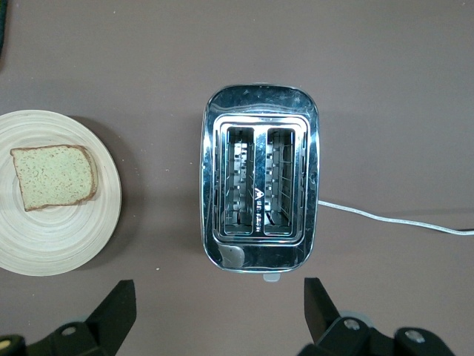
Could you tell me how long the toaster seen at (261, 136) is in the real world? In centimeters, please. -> 24.9 cm.
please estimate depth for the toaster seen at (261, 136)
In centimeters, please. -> 36.7 cm.
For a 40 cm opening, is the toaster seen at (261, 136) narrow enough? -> Yes.
